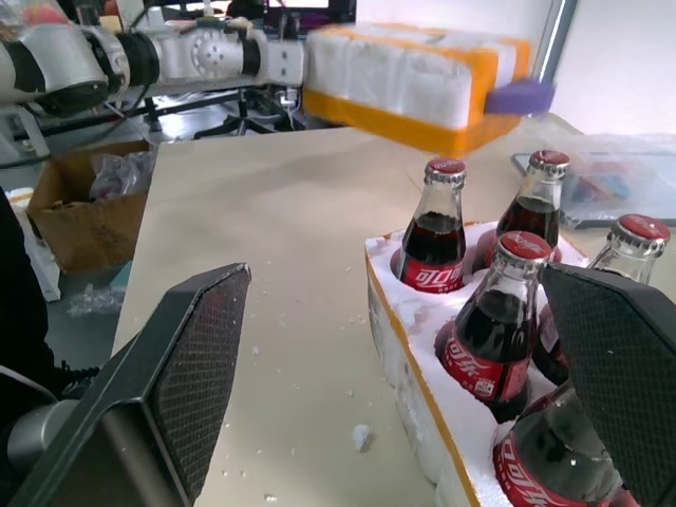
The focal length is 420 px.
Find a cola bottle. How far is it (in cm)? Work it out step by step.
Location: (484, 348)
Edges: (456, 318), (534, 330)
Apparent size = √((534 − 456)² + (330 − 318)²) = 79 px
Physical size ≈ 4.3 cm
Distance = focal length × physical size / apparent size = 420 × 4.3 / 79 = 22.9 cm
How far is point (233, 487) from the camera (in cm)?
29.9
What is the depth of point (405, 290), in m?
0.309
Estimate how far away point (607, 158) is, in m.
0.648
